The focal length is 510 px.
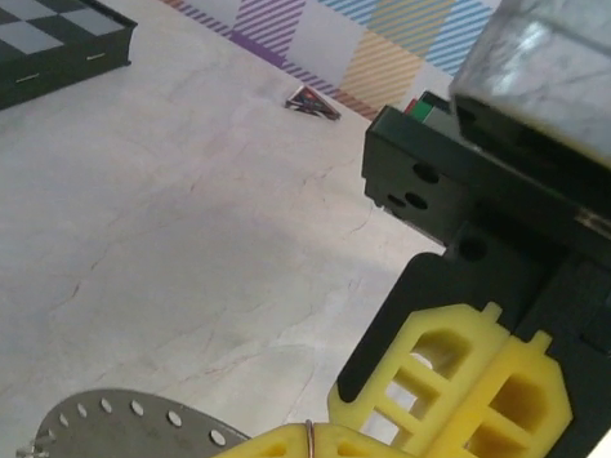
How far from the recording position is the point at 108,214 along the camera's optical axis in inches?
13.74

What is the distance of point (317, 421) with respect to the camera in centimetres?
28.7

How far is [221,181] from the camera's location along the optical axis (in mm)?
429

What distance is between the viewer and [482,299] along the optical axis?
10.7cm

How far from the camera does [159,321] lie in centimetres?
29.8

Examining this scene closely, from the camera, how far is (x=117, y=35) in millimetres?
476

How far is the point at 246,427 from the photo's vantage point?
26.7 centimetres

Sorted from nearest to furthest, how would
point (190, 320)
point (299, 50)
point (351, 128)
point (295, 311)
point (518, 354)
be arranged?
point (518, 354) → point (190, 320) → point (295, 311) → point (351, 128) → point (299, 50)

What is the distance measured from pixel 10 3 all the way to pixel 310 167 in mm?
290

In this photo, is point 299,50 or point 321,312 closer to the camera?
point 321,312

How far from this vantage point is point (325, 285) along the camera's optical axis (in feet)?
1.239

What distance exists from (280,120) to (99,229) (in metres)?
0.269

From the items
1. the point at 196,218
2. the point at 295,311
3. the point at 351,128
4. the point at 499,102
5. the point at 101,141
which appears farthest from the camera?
the point at 351,128

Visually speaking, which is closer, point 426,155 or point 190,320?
point 426,155

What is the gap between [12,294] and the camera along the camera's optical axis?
0.274 metres

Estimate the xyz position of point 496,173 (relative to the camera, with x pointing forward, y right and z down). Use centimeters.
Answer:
(10.9, 4.1, -1.2)

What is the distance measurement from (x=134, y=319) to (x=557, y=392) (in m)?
0.246

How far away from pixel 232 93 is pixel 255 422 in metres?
0.385

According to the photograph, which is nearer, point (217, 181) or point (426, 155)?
point (426, 155)

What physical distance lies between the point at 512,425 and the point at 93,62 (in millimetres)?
468

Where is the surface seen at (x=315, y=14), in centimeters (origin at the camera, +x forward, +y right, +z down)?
(69.4, 1.3, -28.5)

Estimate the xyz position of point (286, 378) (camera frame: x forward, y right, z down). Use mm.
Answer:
(301, -11, 90)

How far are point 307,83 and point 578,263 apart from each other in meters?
0.675
